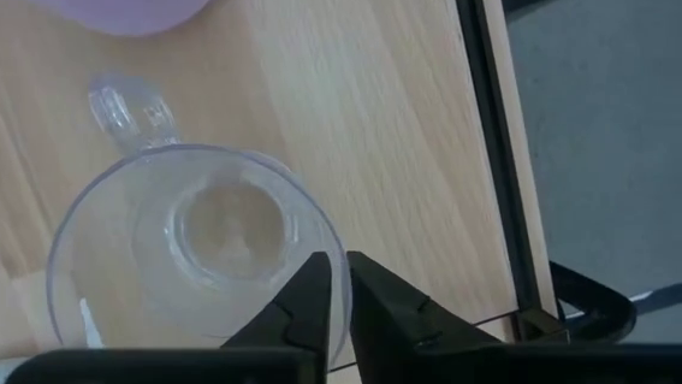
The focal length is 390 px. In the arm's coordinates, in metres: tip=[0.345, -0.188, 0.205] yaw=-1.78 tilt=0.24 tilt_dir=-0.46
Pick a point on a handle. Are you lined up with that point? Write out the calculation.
Handle: pixel (130, 110)
Where the gripper would land: (295, 186)
Error right in the picture ~ -0.131 m
Error up in the picture ~ 0.061 m
Picture right, in the arm's axes = (cos(yaw), sin(yaw)) = (cos(-1.78), sin(-1.78)) = (-0.208, -0.978)
Picture up, in the arm's axes = (-sin(yaw), cos(yaw)) = (0.978, -0.208)
Move = error right * picture right + error up * picture up = -0.131 * (-0.208, -0.978) + 0.061 * (0.978, -0.208) = (0.087, 0.115) m
Goal = tip + move = (0.345, -0.188) + (0.087, 0.115) = (0.432, -0.073) m
Distance to move = sqrt(0.087**2 + 0.115**2) = 0.144 m
Lined up (within 0.02 m)? 0.144 >= 0.02, so no
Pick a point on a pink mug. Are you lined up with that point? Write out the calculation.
Pink mug: pixel (122, 7)
Where the gripper would land: (295, 186)
Error right in the picture ~ -0.133 m
Error up in the picture ~ 0.137 m
Picture right, in the arm's axes = (cos(yaw), sin(yaw)) = (cos(-1.78), sin(-1.78)) = (-0.208, -0.978)
Picture up, in the arm's axes = (-sin(yaw), cos(yaw)) = (0.978, -0.208)
Move = error right * picture right + error up * picture up = -0.133 * (-0.208, -0.978) + 0.137 * (0.978, -0.208) = (0.162, 0.102) m
Goal = tip + move = (0.345, -0.188) + (0.162, 0.102) = (0.507, -0.086) m
Distance to move = sqrt(0.162**2 + 0.102**2) = 0.191 m
Lined up (within 0.02 m)? 0.191 >= 0.02, so no
